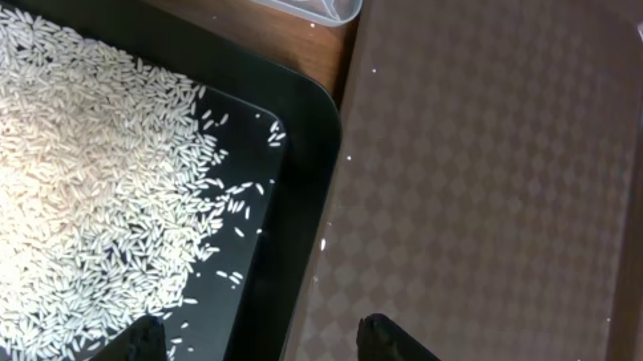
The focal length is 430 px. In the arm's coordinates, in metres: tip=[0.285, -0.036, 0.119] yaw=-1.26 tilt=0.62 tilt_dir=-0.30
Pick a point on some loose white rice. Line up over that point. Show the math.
Loose white rice: pixel (29, 198)
Going straight down, the gripper lands at: (156, 261)
Error right in the picture ≈ -0.057 m
Error up in the picture ≈ 0.031 m
Picture right, in the arm's axes = (cos(yaw), sin(yaw)) = (cos(-1.26), sin(-1.26)) = (0.306, -0.952)
Picture up, in the arm's axes = (-sin(yaw), cos(yaw)) = (0.952, 0.306)
Move = error right × picture right + error up × picture up = -0.057 × (0.306, -0.952) + 0.031 × (0.952, 0.306) = (0.012, 0.064) m
New position = tip + move = (0.285, -0.036) + (0.012, 0.064) = (0.297, 0.028) m
Distance to move = √(0.012² + 0.064²) = 0.065 m
Already lined up (within 0.02 m)? 0.065 ≥ 0.02, so no
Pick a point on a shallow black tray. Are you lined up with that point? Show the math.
Shallow black tray: pixel (282, 292)
Going straight down, the gripper lands at: (156, 261)
Error right in the picture ≈ 0.056 m
Error up in the picture ≈ -0.014 m
Picture right, in the arm's axes = (cos(yaw), sin(yaw)) = (cos(-1.26), sin(-1.26)) = (0.306, -0.952)
Picture up, in the arm's axes = (-sin(yaw), cos(yaw)) = (0.952, 0.306)
Move = error right × picture right + error up × picture up = 0.056 × (0.306, -0.952) + (-0.014) × (0.952, 0.306) = (0.004, -0.058) m
New position = tip + move = (0.285, -0.036) + (0.004, -0.058) = (0.289, -0.094) m
Distance to move = √(0.004² + (-0.058)²) = 0.058 m
Lined up (within 0.02 m)? 0.058 ≥ 0.02, so no
